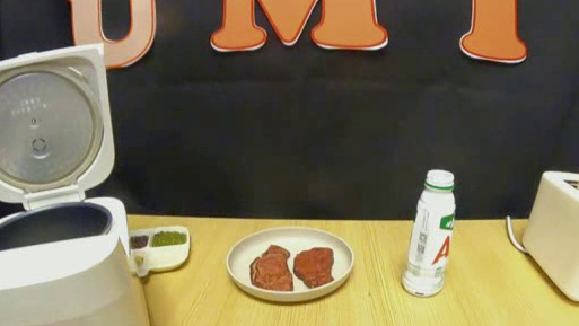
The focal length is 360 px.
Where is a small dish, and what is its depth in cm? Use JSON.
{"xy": [297, 238], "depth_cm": 61.8}
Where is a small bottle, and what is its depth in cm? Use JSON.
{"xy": [422, 280], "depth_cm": 44.0}
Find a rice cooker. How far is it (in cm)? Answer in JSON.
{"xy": [36, 300], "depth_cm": 22.9}
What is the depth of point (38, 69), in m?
0.361
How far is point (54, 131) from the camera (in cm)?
43.1
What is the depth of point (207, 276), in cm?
53.3
